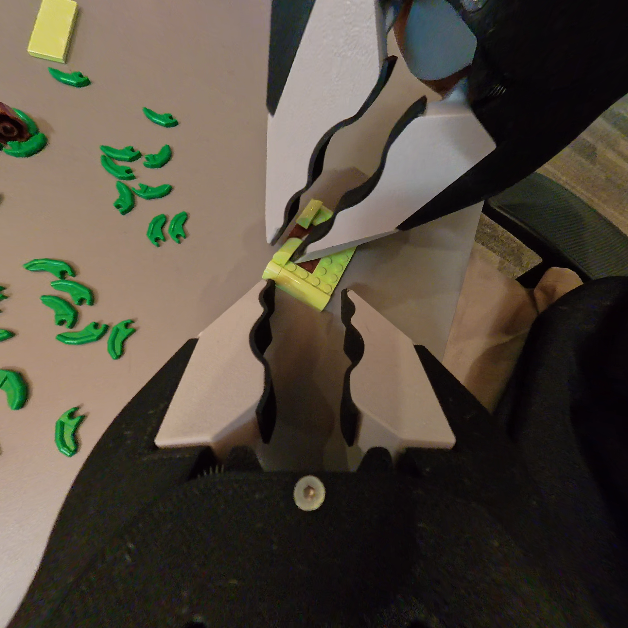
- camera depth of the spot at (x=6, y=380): 4.3 in
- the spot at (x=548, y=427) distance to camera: 5.7 in
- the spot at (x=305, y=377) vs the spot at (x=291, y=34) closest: the spot at (x=291, y=34)
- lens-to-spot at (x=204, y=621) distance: 1.5 in
